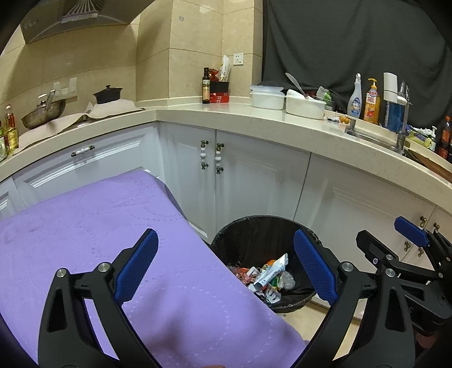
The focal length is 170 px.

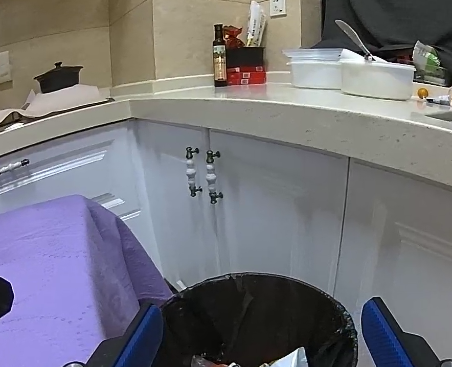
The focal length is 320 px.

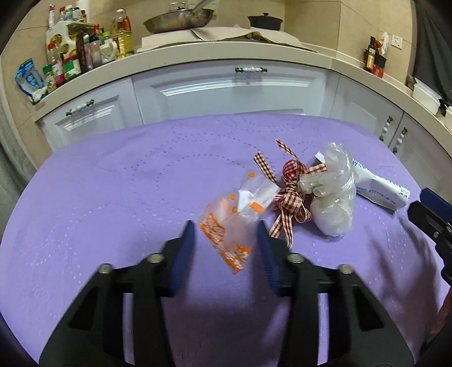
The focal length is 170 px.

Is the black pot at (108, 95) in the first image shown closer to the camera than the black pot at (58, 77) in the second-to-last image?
yep
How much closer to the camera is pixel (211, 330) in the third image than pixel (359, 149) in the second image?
0.279 m
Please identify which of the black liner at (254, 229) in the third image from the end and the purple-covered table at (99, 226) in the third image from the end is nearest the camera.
the purple-covered table
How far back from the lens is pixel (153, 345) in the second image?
0.100 m
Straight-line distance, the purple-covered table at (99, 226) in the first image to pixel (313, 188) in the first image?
0.522 m
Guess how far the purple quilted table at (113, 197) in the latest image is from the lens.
0.164 m
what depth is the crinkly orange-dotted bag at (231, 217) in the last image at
0.116 m
